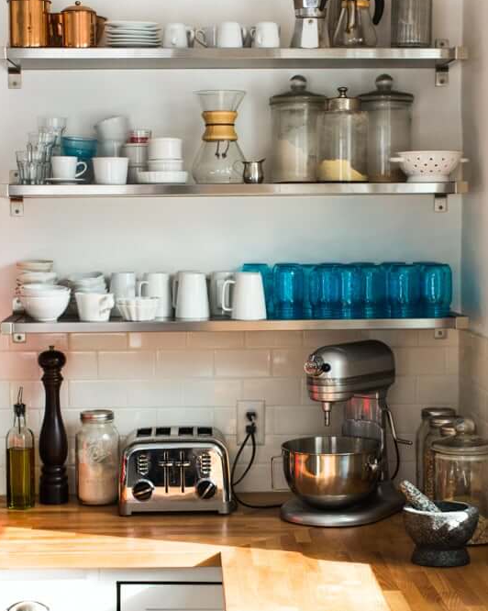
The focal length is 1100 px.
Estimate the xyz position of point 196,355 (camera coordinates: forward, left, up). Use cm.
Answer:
(341, 15, -16)

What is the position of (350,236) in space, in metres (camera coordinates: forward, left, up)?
(3.40, -0.33, 0.21)

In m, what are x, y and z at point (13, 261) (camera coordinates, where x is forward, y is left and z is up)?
(3.37, 0.71, 0.14)

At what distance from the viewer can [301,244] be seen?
3.39 metres

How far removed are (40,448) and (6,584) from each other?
0.54 meters

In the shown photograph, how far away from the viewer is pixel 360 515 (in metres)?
3.04

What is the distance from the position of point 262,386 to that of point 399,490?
0.52 m

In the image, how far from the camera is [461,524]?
262 centimetres

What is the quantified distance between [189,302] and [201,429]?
0.42 meters

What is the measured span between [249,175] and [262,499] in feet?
3.27

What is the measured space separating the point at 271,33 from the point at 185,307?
2.65 feet

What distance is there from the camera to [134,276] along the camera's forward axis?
10.6 ft

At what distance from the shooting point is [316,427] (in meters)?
3.43

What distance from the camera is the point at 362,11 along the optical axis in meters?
3.11

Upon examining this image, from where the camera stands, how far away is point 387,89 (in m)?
3.20

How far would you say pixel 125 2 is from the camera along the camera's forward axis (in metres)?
3.31

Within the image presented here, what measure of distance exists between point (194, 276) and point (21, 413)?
68 centimetres

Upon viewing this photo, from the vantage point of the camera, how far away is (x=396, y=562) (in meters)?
2.71
